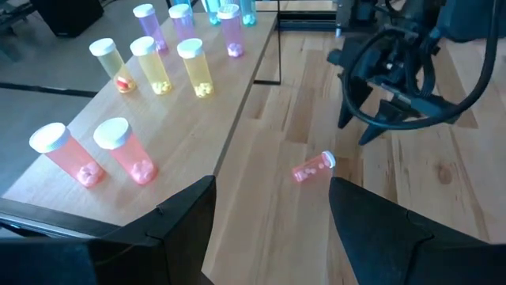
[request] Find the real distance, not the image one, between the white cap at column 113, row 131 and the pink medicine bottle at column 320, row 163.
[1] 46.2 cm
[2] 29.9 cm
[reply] 2
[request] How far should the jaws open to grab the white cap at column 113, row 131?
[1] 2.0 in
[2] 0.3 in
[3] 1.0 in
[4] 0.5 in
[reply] 3
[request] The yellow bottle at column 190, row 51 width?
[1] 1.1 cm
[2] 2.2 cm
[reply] 2
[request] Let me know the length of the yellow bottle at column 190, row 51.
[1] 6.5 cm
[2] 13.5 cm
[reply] 1
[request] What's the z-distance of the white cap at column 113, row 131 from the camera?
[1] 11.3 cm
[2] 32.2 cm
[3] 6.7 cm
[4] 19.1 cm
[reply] 4
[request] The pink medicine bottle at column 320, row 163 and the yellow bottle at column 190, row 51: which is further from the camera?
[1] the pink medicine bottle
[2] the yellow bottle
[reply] 1
